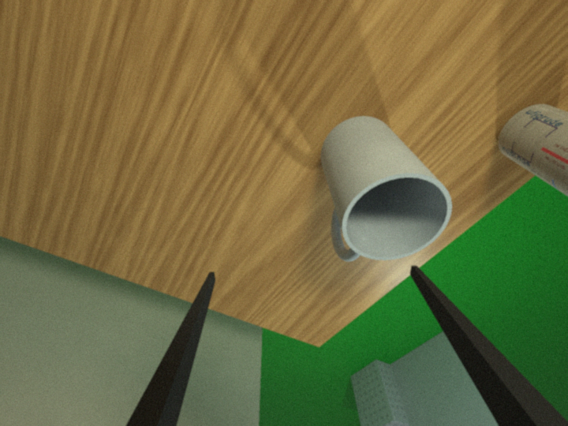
- Estimate the real-world distance between the point at 566,327 and the mug at 387,206. Use inches. A rough figure will do.
- 93 inches
- Roughly how much farther back than the mug at 387,206 is the point at 229,335 in inches? A rough figure will do.
- 16 inches
- Camera-to-point at 390,49 range in inches? A rough figure will do.
- 10 inches
- How far off is the point at 473,185 from the point at 50,182 in inches? A rough figure will do.
- 18 inches
- How far into the scene is the point at 229,341, counting from the camera in inches? A rough figure will do.
- 26 inches
- How far from the camera would you say the point at 473,185 is in inches? A rough figure will do.
- 13 inches
